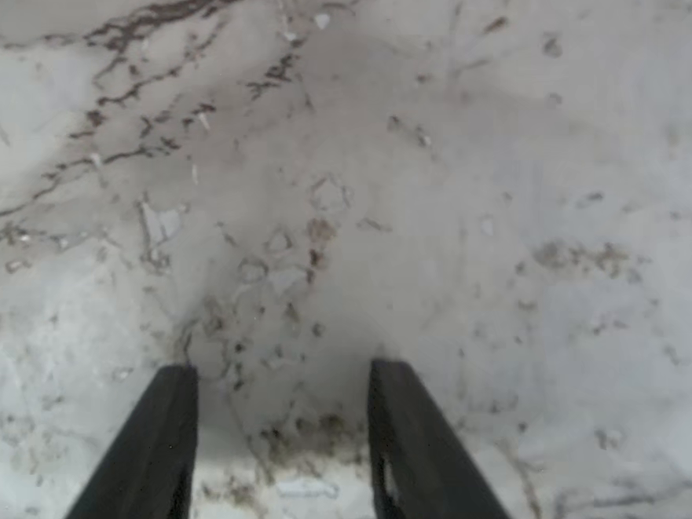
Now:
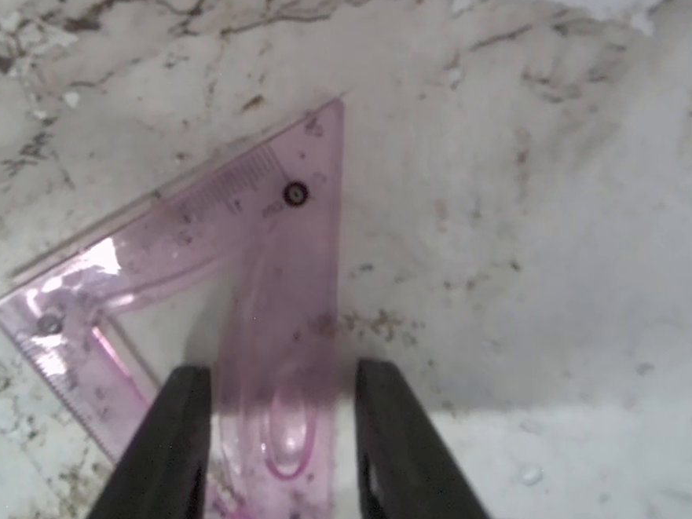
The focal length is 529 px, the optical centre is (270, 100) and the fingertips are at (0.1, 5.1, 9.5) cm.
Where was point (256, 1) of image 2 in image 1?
out of view
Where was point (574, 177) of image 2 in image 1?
out of view
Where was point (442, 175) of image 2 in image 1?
[674, 99]
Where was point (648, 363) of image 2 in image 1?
out of view
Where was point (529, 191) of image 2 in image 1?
out of view
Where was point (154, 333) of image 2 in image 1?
[375, 267]
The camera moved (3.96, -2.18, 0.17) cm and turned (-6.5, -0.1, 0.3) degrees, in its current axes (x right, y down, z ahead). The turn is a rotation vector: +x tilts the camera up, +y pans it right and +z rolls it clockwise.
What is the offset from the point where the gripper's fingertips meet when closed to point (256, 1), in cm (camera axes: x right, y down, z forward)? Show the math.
Same point in image 1: out of view, so can't triangulate
Depth ≈ 7.9 cm
Right of the camera = (x − centre x) × depth ÷ focal length = (256 − 270) × 7.9 ÷ 529 = -0.2 cm
Down from the camera = (y − centre y) × depth ÷ focal length = (1 − 100) × 7.9 ÷ 529 = -1.5 cm
From the fingertips = (right, down, depth) − fingertips = (-0.2, -1.5, 7.9) − (0.1, 5.1, 9.5) = (-0.3, -6.6, -1.6) cm
Between the fingers? no
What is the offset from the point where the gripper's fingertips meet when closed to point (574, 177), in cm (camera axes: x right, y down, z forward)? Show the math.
Same point in image 1: out of view, so can't triangulate
Depth ≈ 8.5 cm
Right of the camera = (x − centre x) × depth ÷ focal length = (574 − 270) × 8.5 ÷ 529 = 4.9 cm
Down from the camera = (y − centre y) × depth ÷ focal length = (177 − 100) × 8.5 ÷ 529 = 1.2 cm
From the fingertips = (right, down, depth) − fingertips = (4.9, 1.2, 8.5) − (0.1, 5.1, 9.5) = (4.8, -3.9, -1.0) cm
Between the fingers? no
